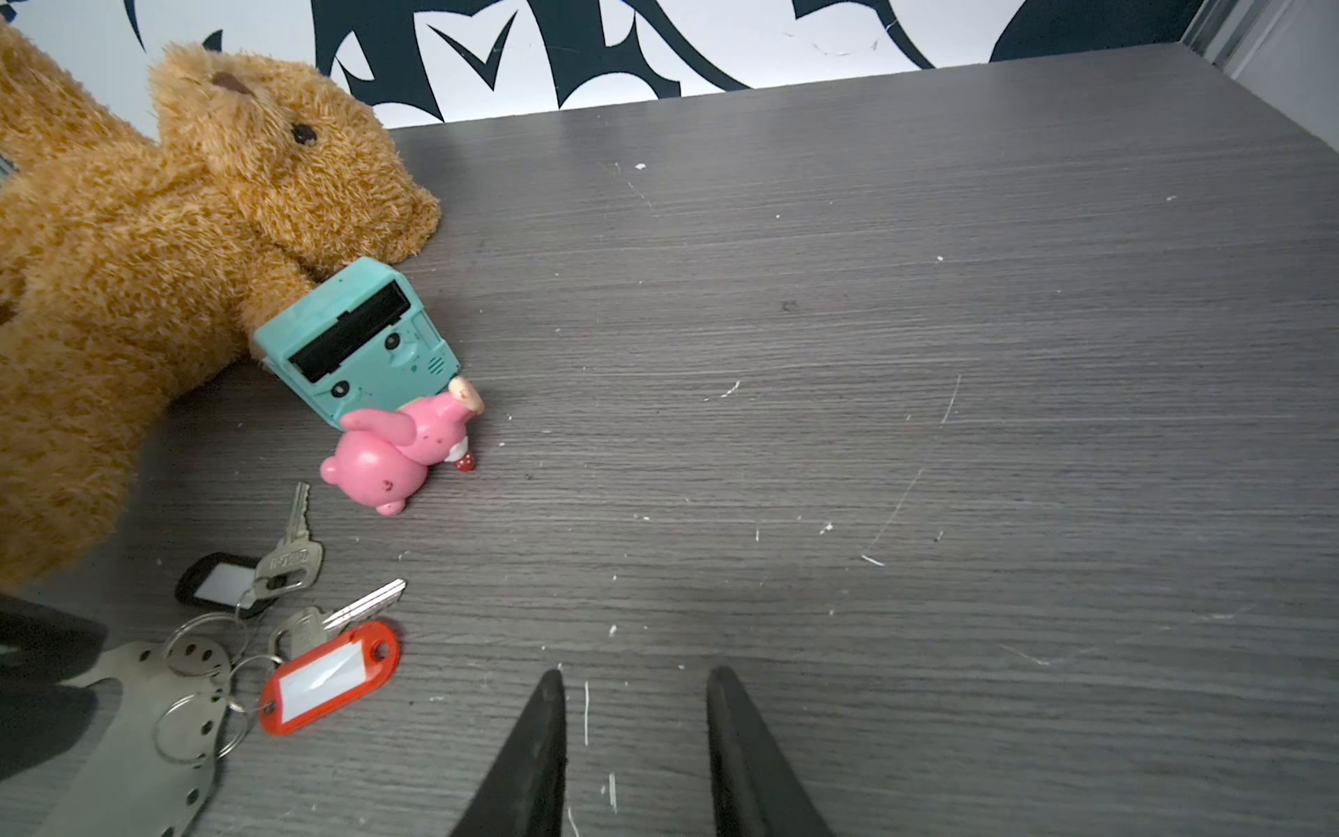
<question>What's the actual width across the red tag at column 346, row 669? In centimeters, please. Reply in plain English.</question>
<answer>The width of the red tag at column 346, row 669 is 2.3 centimeters.</answer>
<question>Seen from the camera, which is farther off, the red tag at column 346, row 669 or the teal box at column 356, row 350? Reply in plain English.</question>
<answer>Out of the red tag at column 346, row 669 and the teal box at column 356, row 350, the one further from the camera is the teal box.</answer>
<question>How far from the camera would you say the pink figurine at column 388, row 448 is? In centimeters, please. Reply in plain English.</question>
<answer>Measured from the camera, the pink figurine at column 388, row 448 is 19.0 centimeters away.</answer>
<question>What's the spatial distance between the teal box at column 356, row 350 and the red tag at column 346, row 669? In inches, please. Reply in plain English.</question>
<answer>Taking depth into account, the teal box at column 356, row 350 and the red tag at column 346, row 669 are 4.7 inches apart.</answer>
